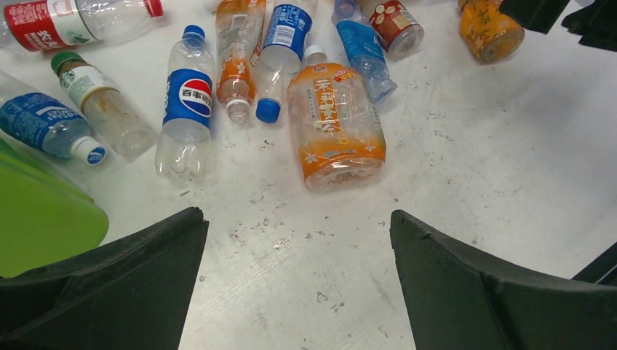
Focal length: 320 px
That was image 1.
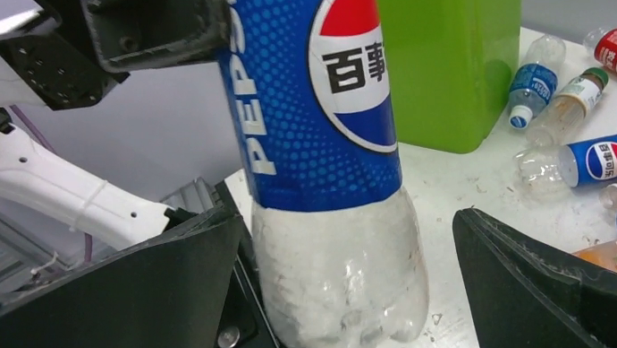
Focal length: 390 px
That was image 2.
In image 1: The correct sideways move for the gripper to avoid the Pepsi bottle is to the right.
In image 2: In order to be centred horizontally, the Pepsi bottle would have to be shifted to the left.
